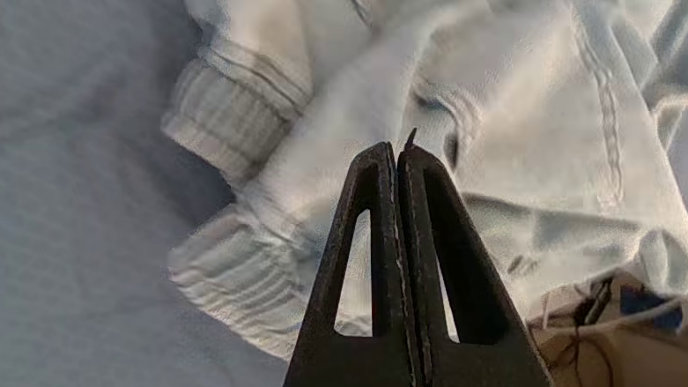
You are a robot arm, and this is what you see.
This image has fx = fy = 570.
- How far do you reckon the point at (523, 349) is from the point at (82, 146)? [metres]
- 0.206 m
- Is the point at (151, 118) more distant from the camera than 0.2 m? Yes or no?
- yes
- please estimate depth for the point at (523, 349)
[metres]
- 0.082 m
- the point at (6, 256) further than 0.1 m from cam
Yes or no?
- yes
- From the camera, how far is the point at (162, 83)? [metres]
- 0.246 m
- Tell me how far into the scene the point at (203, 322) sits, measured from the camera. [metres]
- 0.270 m
